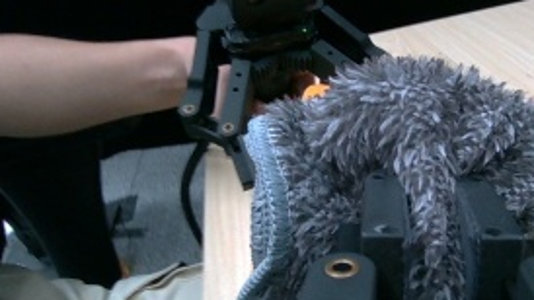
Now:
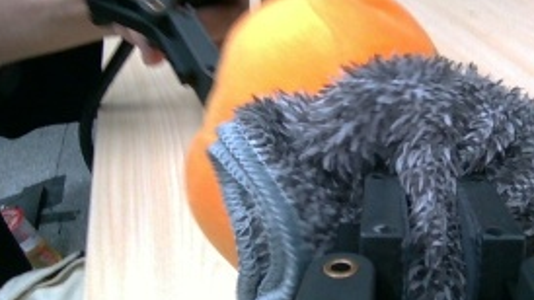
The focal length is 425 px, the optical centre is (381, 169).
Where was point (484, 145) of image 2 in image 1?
moved
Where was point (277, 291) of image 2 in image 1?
hidden
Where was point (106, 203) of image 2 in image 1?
[216, 222]
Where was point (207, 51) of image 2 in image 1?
hidden
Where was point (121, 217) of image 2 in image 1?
[229, 234]
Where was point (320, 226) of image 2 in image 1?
moved
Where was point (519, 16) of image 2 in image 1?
out of view
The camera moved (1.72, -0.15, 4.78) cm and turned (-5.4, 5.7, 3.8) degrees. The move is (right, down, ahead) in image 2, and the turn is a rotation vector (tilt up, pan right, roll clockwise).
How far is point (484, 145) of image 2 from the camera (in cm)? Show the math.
In image 1: it moved, so can't triangulate
Depth ≈ 9.8 cm
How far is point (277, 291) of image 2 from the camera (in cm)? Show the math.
In image 1: hidden, so can't triangulate
Depth ≈ 9.0 cm
